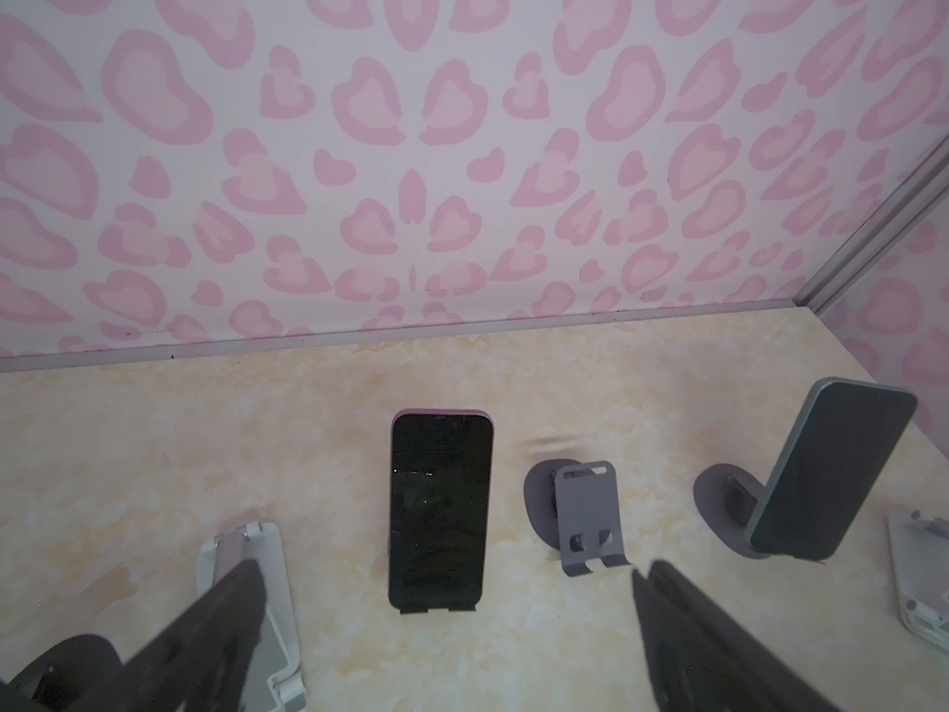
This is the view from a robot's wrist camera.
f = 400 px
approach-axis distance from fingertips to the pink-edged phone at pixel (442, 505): 5.8 in
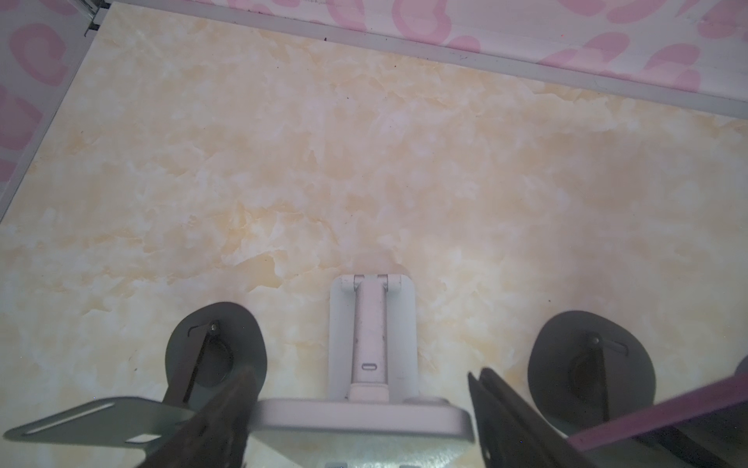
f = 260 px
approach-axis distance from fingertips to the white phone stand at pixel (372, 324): 2.6 in
